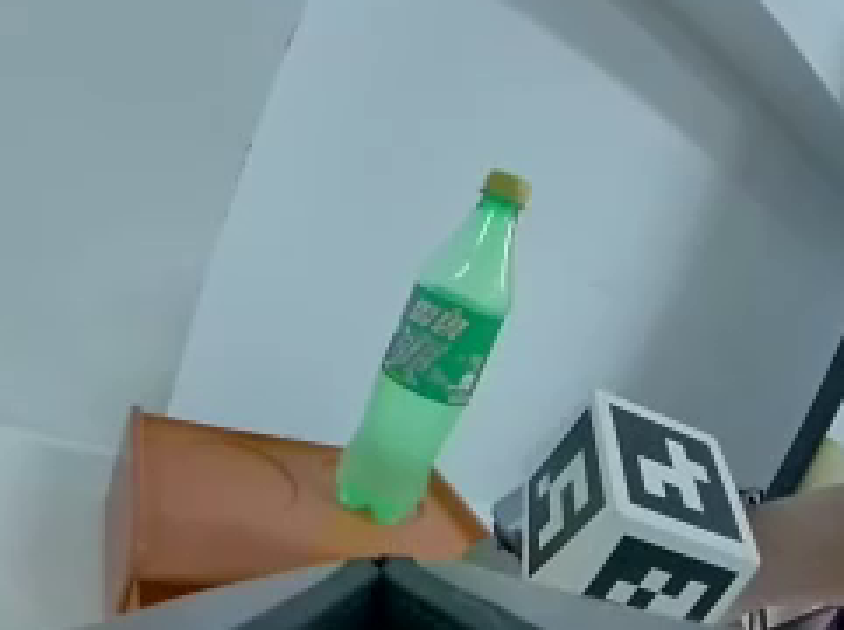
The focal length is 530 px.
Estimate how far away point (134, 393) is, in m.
0.399
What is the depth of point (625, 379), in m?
0.880
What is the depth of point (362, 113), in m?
0.586
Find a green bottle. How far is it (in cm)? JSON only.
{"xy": [453, 316], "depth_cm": 30.5}
